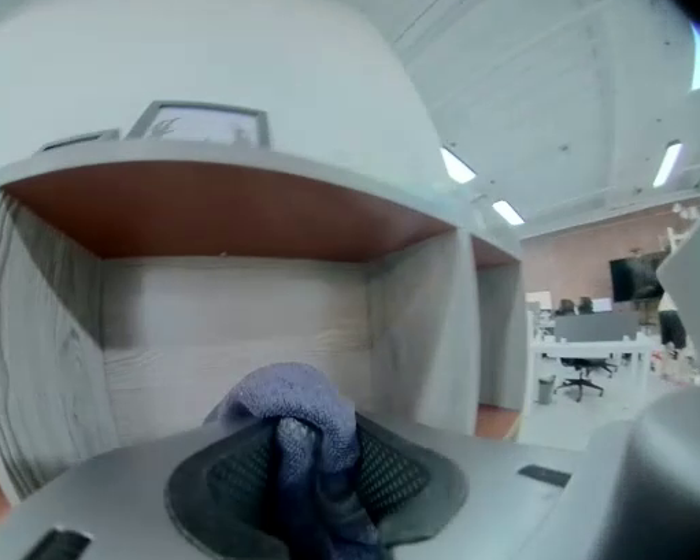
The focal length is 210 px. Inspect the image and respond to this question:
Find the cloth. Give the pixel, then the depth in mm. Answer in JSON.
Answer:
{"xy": [285, 414], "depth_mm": 76}

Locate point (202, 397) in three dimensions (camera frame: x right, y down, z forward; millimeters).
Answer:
(-136, 108, 143)

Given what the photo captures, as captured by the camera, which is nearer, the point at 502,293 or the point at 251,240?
the point at 251,240

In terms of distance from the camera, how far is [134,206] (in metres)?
0.074

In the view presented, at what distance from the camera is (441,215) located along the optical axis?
0.159 m

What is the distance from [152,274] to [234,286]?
0.080 m

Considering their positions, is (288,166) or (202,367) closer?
(288,166)

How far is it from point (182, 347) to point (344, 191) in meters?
0.186

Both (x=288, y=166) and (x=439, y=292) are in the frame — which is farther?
(x=439, y=292)

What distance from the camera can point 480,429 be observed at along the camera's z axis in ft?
0.854

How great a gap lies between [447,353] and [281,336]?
165 mm

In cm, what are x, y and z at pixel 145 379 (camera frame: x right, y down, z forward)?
(-18.0, 8.5, 11.6)

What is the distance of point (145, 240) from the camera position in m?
0.110

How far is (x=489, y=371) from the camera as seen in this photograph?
13.95 inches

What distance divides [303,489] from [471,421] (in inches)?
6.38

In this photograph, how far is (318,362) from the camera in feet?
0.723

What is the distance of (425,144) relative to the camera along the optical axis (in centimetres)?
47.8

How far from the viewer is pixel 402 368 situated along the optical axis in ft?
0.731
